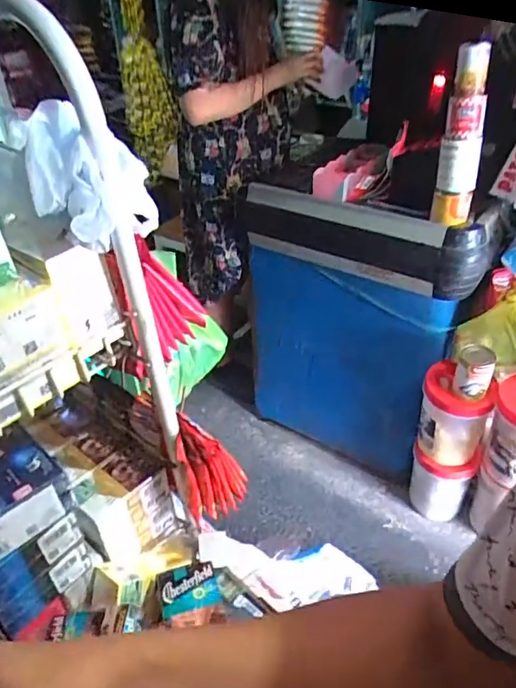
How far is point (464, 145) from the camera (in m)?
0.950
